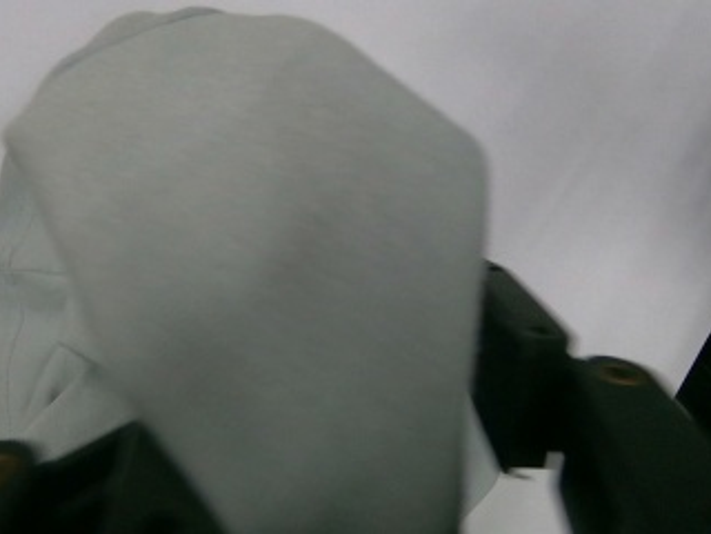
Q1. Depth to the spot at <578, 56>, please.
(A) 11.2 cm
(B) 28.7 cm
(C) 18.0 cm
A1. B

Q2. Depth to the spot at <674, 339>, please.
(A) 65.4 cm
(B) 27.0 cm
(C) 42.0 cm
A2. B

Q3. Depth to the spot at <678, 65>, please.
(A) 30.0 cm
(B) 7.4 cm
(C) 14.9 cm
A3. A

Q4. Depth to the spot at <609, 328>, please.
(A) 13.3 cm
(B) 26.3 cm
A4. B

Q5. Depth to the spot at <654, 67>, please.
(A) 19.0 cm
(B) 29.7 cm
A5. B

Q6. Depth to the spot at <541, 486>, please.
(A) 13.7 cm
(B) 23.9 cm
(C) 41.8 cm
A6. B

